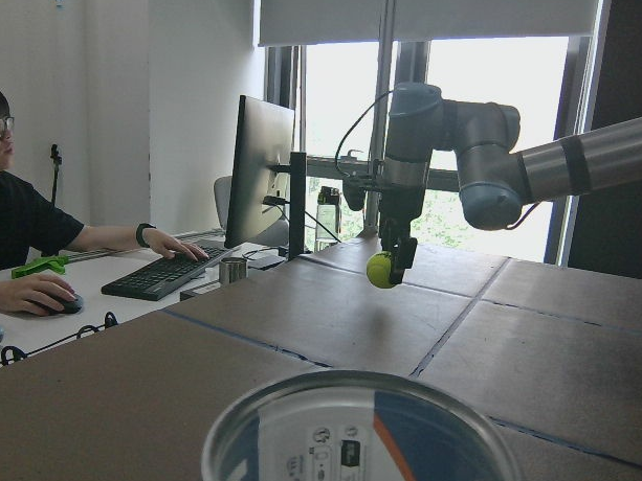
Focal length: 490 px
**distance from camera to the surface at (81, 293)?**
108.4 cm, roughly.

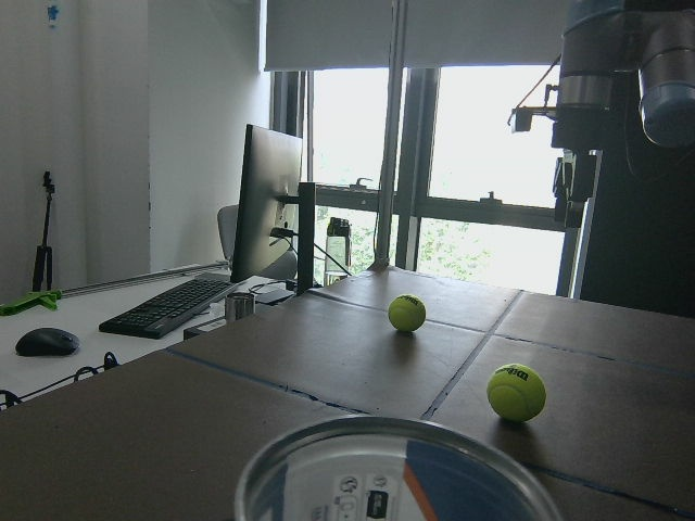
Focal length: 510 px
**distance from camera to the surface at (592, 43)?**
67.7 cm, roughly.

